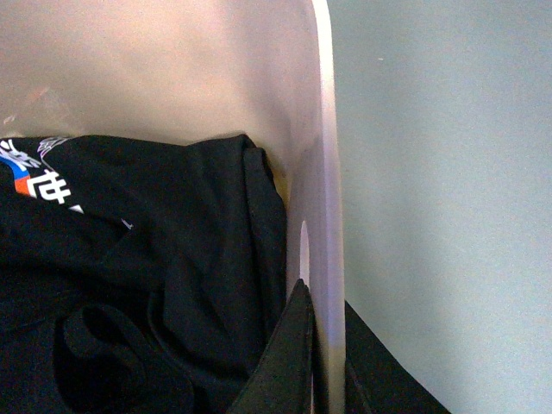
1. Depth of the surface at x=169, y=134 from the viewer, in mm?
About 239 millimeters.
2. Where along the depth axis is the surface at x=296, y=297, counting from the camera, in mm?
That's 86 millimeters.
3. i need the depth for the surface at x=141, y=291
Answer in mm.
I'd say 240 millimeters.
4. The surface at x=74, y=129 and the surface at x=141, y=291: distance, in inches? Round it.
5 inches or so.
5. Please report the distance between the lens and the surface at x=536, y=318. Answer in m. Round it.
Close to 0.32 meters.
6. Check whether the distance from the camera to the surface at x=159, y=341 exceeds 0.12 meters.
yep
